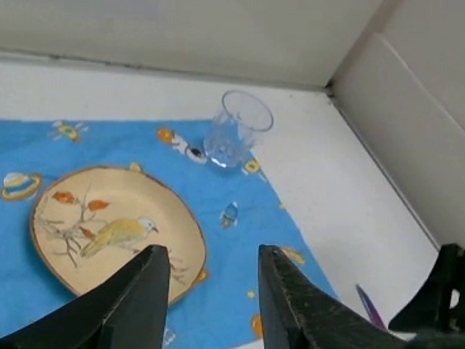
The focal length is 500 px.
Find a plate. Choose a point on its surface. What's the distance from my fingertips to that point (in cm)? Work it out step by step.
Where the fingertips would meet: at (210, 253), depth: about 14.9 cm
Plate: at (101, 214), depth: about 57.8 cm
Ahead = object depth - fingertip depth = 57.8 - 14.9 = 42.9 cm
Right of the fingertips: about -14.4 cm
Down from the fingertips: about 0.1 cm
Straight-line distance = sqrt(ahead^2 + right^2 + down^2) = sqrt(42.9^2 + (-14.4)^2 + 0.1^2) = 45.3 cm
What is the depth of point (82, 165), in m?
0.615
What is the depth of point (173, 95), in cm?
80.7
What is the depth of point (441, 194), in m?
0.924
